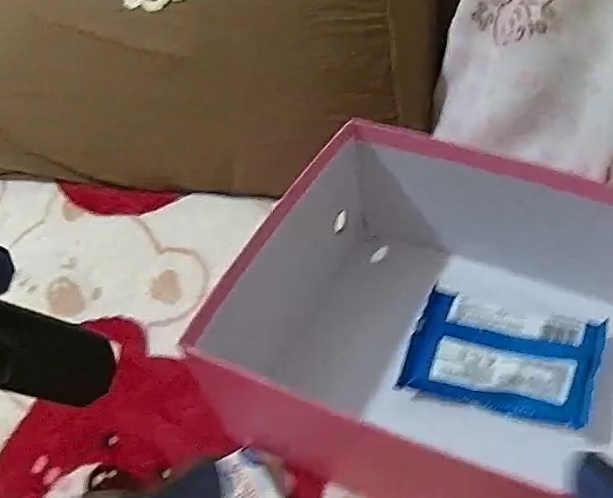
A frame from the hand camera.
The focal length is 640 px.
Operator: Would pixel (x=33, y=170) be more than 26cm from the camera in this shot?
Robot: yes
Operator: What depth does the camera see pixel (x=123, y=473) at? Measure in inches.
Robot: about 15.6in
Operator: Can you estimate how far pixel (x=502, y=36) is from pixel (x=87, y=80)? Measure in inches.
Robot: about 14.4in
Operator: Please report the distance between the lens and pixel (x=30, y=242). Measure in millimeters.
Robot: about 577mm
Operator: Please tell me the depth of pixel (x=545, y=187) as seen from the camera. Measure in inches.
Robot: about 15.3in
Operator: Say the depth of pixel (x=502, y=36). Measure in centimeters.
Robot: about 40.6cm
